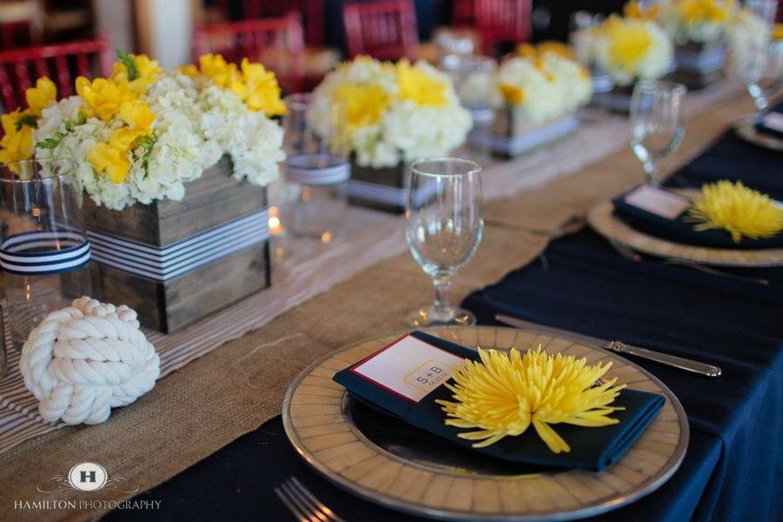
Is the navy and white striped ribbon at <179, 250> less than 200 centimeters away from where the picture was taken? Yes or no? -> yes
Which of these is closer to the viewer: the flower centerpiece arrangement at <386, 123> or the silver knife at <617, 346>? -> The nearer one is the silver knife.
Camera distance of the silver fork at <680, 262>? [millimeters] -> Approximately 1441 millimeters.
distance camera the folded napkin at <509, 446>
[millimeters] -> It's about 1033 millimeters away.
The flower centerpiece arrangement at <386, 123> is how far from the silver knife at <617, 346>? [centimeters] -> roughly 51.4 centimeters
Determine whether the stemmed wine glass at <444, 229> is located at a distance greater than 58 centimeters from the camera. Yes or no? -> yes
